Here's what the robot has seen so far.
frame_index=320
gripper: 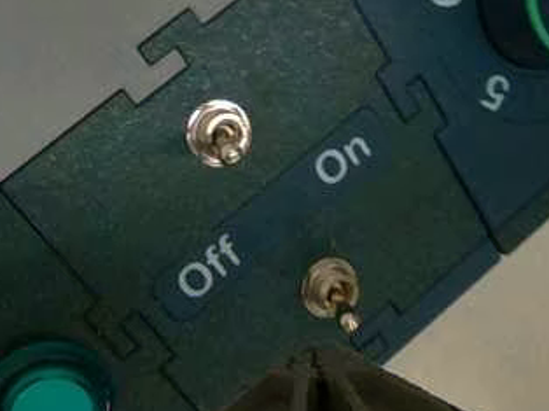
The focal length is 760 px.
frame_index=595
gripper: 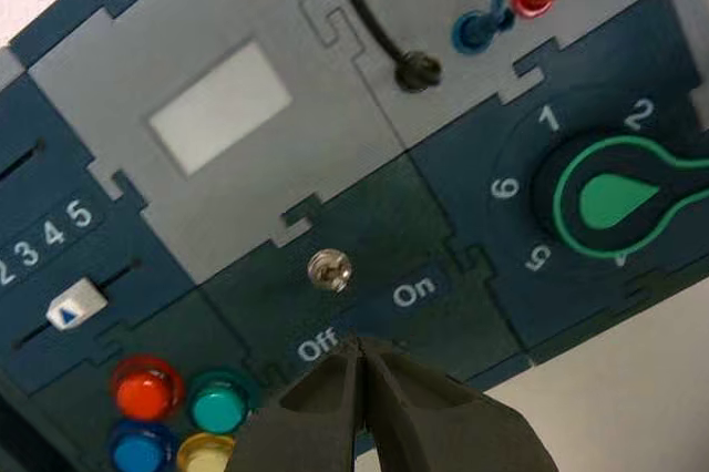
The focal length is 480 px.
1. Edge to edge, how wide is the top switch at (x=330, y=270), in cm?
1.8
